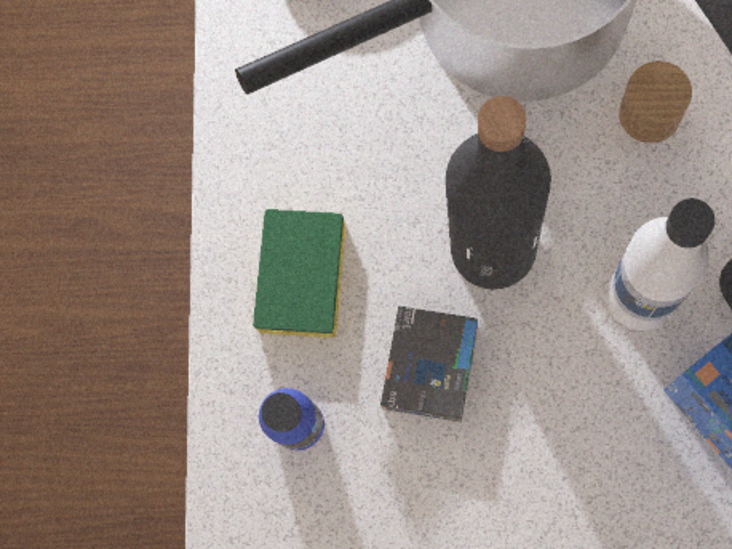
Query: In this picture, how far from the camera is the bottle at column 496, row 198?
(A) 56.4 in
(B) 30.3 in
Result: B
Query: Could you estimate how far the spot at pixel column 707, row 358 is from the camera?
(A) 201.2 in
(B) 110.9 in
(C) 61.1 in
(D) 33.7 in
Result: D
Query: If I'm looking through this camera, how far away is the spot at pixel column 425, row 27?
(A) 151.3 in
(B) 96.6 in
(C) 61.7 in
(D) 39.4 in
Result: D
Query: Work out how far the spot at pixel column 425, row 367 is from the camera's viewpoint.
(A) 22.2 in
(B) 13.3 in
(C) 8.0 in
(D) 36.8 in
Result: D
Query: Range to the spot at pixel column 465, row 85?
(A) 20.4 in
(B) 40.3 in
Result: B
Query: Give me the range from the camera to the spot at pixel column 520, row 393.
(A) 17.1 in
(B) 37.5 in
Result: B
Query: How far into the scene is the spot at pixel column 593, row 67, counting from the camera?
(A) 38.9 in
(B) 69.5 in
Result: A
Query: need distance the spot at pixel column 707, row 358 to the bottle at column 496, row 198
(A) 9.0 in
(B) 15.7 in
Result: A
